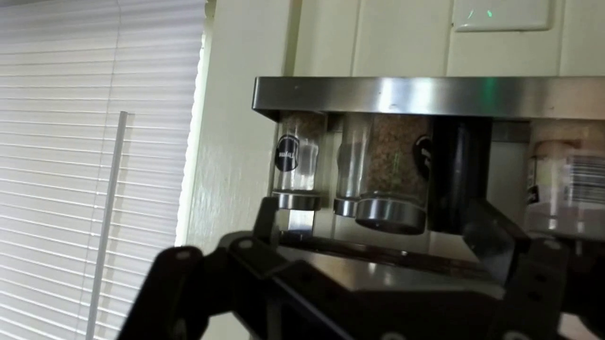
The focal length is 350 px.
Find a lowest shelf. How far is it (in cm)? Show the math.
Position in the image: (340, 97)
Edges: (428, 77), (428, 115)
Size in the image = 115 - 77 = 38 px
Physical size: about 2.5 cm
Distance from the camera = focal length * physical size / size in the image = 350 * 2.5 / 38 = 23.0 cm
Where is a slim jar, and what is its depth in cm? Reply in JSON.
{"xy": [351, 161], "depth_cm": 27.7}
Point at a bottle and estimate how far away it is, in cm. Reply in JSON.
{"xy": [397, 161], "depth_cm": 22.7}
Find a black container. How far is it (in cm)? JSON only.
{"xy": [459, 156], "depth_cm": 24.0}
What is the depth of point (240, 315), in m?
0.12
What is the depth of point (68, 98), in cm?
58.8
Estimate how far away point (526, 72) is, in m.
0.28
